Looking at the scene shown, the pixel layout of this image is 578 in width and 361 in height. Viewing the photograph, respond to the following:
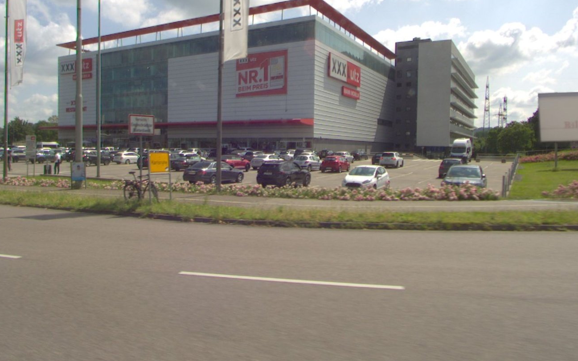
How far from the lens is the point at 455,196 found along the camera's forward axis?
1450 centimetres

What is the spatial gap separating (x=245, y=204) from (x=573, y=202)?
9.28m

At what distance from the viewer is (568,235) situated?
8.77 m

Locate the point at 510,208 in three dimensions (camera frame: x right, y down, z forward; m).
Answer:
(5.35, 0.64, 11.25)

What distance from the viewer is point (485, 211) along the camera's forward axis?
1068 centimetres

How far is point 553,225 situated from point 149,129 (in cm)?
1095

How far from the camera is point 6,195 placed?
15939mm

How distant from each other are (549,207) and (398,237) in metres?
4.67

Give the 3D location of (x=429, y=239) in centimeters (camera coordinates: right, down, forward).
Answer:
(256, 104, 842)

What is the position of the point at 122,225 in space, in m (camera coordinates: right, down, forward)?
(-3.99, 1.03, 10.22)

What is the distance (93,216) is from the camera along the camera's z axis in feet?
38.5

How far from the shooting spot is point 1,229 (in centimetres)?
923

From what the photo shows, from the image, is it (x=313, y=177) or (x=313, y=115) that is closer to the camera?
(x=313, y=177)

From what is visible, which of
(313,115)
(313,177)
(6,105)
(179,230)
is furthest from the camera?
(313,115)

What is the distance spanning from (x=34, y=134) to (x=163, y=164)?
78.6ft

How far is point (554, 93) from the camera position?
45615 millimetres

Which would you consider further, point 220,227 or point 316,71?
point 316,71

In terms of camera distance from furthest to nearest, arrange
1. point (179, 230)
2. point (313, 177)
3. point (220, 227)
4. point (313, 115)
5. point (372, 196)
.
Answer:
point (313, 115) > point (313, 177) > point (372, 196) > point (220, 227) > point (179, 230)

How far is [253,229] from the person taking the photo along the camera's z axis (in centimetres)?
971

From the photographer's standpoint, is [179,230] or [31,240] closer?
[31,240]

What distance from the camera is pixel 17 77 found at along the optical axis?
24345mm

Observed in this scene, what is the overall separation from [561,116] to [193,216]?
45280mm

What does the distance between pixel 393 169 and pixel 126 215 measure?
118 feet
